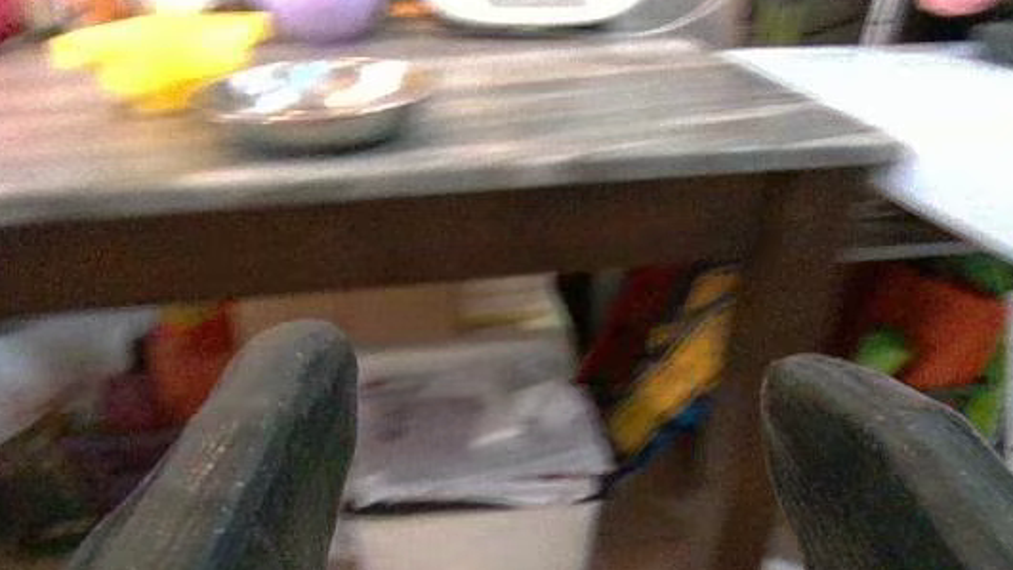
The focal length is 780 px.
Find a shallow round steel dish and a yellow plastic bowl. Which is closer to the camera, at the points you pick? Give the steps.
Shallow round steel dish: at (323, 121), depth ≈ 46.5 cm
Yellow plastic bowl: at (149, 60), depth ≈ 54.3 cm
Compare the depths: 46.5 < 54.3
Answer: shallow round steel dish
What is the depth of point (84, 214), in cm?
45.4
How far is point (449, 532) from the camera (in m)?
0.941
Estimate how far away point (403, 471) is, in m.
0.907
